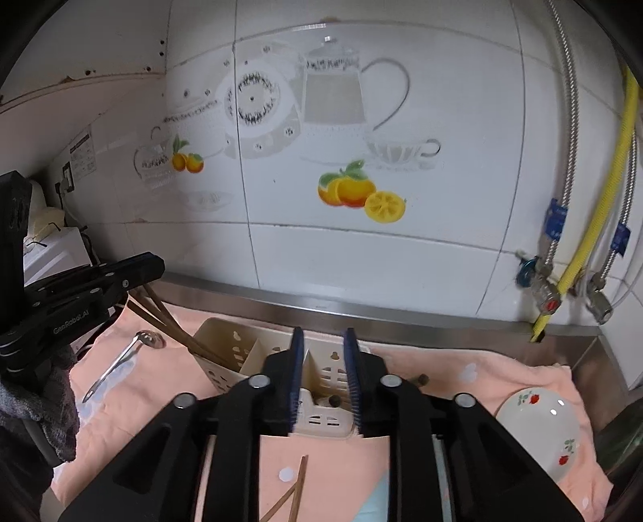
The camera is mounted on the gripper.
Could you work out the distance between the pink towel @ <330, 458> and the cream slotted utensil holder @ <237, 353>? 18.8 centimeters
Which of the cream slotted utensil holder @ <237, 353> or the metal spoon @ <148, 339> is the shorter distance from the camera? the cream slotted utensil holder
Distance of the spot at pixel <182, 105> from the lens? 23.9 centimeters from the camera.
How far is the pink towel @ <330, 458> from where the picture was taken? Depth: 25.6 centimeters.
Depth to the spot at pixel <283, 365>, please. Approximately 8.8 centimeters.
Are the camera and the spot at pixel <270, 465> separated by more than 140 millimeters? Yes
